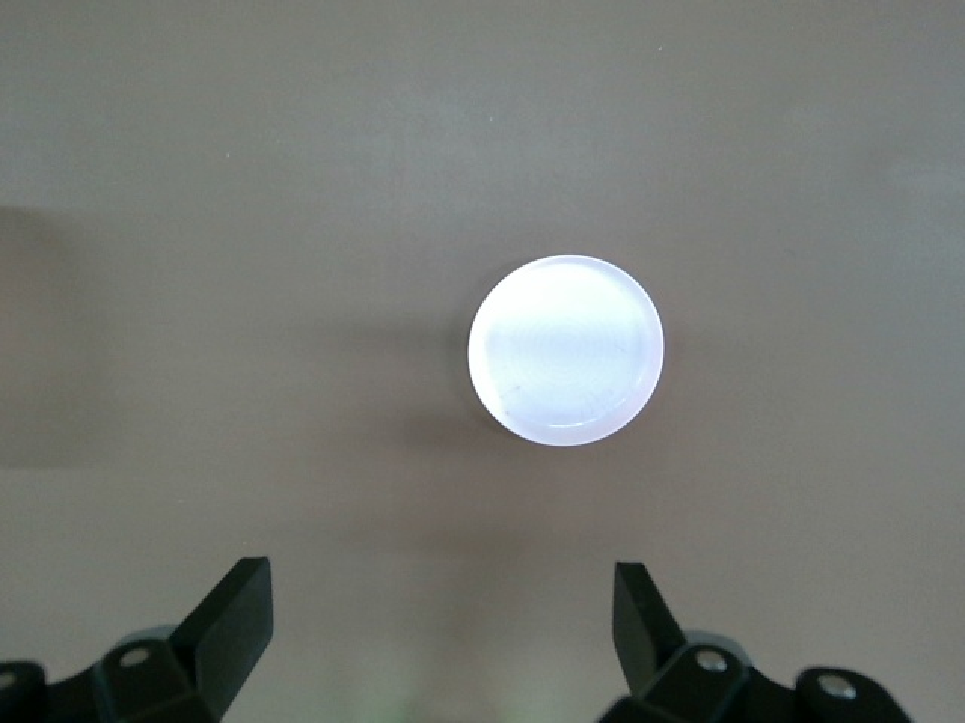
Work out how far the white plate is from the camera's viewpoint.
Answer:
From the lens, the white plate is about 22.2 inches away.
What would you say the width of the white plate is?
Answer:
The width across the white plate works out to 7.3 inches.
